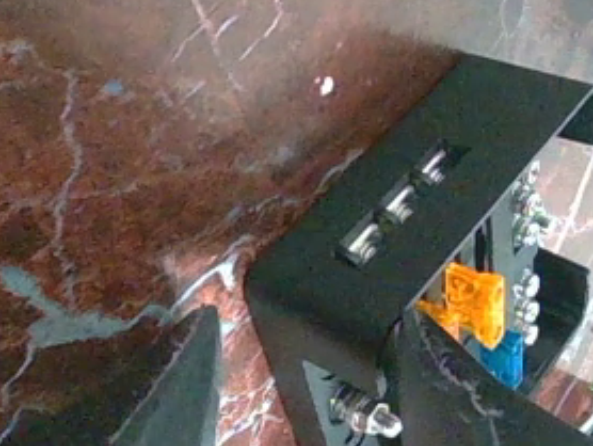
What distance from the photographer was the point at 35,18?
0.108 meters

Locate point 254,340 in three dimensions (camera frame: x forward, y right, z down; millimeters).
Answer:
(172, -8, 24)

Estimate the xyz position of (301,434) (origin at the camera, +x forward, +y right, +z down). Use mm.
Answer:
(191, 1, 48)

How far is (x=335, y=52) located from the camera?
158 mm

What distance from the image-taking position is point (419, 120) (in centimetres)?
18.0

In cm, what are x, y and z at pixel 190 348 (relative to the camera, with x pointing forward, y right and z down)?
(12.2, -1.5, 1.8)

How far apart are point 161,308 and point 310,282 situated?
1.07 inches

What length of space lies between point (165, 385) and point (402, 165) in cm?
8.1

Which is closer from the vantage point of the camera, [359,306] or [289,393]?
[359,306]

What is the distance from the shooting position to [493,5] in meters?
0.200

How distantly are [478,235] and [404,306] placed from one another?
4.0cm

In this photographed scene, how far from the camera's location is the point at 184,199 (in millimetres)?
141

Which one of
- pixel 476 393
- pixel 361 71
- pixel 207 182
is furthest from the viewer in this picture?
pixel 361 71

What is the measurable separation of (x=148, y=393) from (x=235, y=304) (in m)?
0.062

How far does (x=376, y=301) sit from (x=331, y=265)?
0.012m

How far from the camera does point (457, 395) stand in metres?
0.099

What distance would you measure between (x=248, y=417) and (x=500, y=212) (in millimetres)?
70

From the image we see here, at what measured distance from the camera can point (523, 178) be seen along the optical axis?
0.589 feet

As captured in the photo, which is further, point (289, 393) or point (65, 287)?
point (289, 393)

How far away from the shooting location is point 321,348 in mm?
153

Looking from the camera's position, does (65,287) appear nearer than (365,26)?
Yes

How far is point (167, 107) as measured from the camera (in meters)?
0.131

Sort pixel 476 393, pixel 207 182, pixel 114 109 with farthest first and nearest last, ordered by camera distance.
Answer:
pixel 207 182 → pixel 114 109 → pixel 476 393
